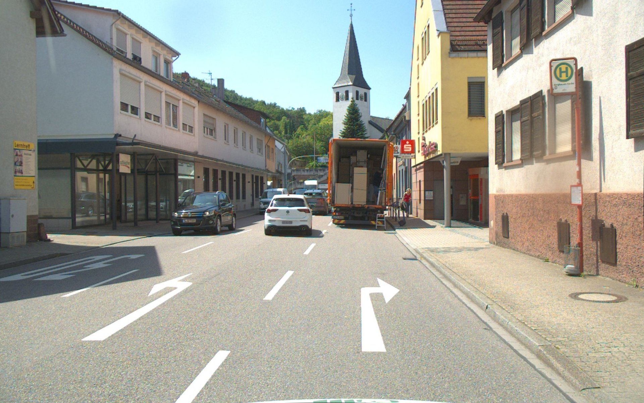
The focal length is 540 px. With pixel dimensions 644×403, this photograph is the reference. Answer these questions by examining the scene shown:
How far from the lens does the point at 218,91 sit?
53.1 meters

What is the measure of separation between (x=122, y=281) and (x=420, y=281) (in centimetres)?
546

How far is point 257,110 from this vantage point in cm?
5302

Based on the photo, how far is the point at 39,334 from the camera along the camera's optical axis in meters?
6.08

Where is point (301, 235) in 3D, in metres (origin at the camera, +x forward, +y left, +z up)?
(19.78, 0.96, -1.28)

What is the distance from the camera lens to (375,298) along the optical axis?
827cm

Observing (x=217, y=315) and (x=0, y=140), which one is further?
(x=0, y=140)

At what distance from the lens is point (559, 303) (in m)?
7.27

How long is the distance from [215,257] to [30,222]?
7.59 m

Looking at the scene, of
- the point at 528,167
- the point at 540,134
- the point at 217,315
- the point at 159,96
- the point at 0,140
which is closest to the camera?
the point at 217,315

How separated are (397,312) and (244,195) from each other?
124 ft

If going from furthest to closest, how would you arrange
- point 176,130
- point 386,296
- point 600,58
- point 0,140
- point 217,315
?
1. point 176,130
2. point 0,140
3. point 600,58
4. point 386,296
5. point 217,315

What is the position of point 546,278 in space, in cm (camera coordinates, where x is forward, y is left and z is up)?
(930, -377, -131)

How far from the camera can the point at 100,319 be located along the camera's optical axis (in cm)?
671

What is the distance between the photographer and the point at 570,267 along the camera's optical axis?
9.61m

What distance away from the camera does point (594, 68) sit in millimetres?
9781

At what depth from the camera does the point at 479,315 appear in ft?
23.3

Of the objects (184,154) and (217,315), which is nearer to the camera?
(217,315)

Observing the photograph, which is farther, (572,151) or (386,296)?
(572,151)

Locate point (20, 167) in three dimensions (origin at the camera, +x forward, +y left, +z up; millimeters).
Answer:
(16712, 9460, 909)

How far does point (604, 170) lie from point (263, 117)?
156 ft

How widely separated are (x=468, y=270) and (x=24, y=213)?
520 inches

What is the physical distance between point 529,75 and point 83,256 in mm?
12548
